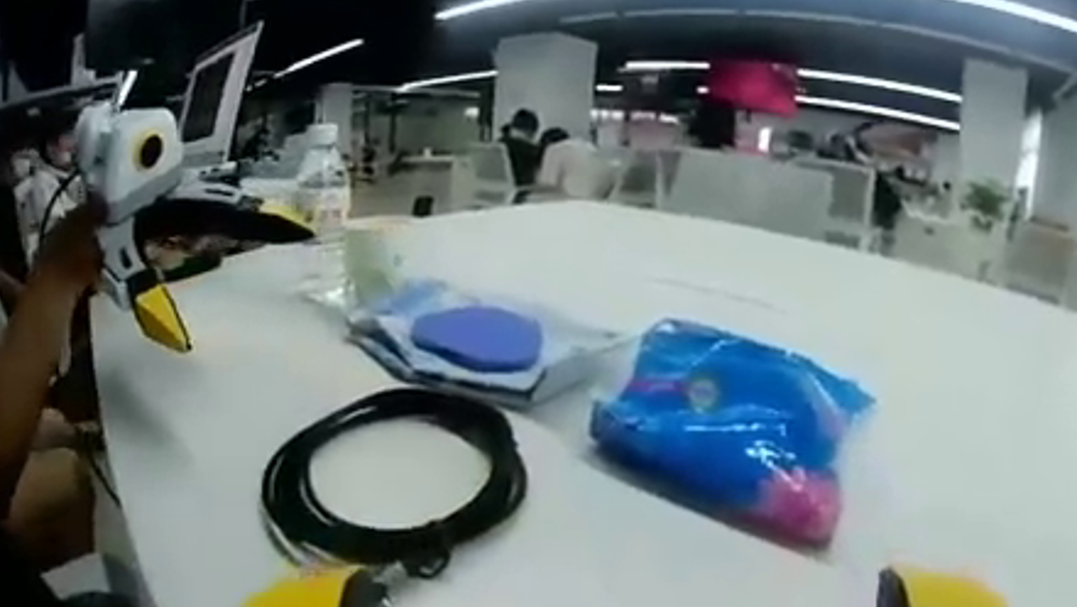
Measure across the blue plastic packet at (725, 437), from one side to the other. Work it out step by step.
Real span ≈ 8.7 cm
Opposite edges: (700, 504), (762, 342)
Span in pixels = √((762 − 700)² + (504 − 342)²) = 173 px
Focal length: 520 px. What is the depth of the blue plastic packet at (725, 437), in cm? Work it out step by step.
Distance from the camera = focal length × real span ÷ span in pixels = 520 × 8.7 ÷ 173 = 26.2 cm
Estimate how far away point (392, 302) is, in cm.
39.8
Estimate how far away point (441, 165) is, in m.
4.791
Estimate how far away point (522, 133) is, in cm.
366.9
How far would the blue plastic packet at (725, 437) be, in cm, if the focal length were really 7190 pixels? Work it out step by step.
Distance from the camera = focal length × real span ÷ span in pixels = 7190 × 8.7 ÷ 173 = 361.6 cm
